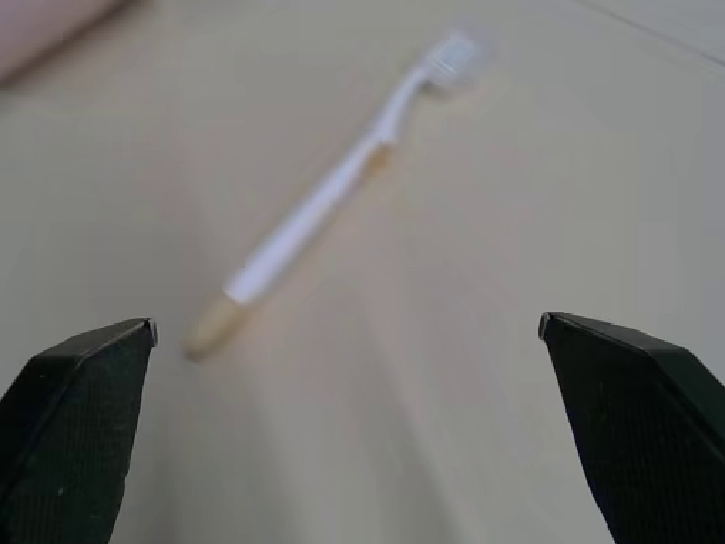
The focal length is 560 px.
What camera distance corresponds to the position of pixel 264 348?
0.631ft

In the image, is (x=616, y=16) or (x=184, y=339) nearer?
(x=184, y=339)

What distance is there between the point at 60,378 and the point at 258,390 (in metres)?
0.119

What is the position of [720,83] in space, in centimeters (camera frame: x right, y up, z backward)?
(16.5, 8.7, -27.0)

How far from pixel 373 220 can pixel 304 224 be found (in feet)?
0.110

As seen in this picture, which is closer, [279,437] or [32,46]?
[279,437]

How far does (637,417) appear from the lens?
2.95 inches

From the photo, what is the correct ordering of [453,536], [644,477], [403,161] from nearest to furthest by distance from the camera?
1. [644,477]
2. [453,536]
3. [403,161]

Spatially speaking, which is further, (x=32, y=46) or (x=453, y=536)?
(x=32, y=46)

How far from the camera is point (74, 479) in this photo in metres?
0.065

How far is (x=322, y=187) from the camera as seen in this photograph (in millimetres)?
212

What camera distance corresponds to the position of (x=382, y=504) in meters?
0.163

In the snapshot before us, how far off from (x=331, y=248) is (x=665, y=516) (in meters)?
0.160

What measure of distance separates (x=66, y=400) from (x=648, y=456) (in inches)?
2.85

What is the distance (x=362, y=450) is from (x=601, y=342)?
0.104 metres

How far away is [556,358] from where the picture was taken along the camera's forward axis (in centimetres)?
9.9

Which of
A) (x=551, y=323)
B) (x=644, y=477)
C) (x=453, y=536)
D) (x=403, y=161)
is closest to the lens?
(x=644, y=477)

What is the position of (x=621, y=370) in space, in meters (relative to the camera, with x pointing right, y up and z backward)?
(0.036, -0.014, -0.079)

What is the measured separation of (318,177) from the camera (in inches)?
9.23

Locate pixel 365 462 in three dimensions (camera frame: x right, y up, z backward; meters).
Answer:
(0.001, -0.058, -0.170)

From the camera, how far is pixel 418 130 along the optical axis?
24.7cm

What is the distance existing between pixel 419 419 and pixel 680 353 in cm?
11.0

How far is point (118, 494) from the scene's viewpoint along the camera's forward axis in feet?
0.259
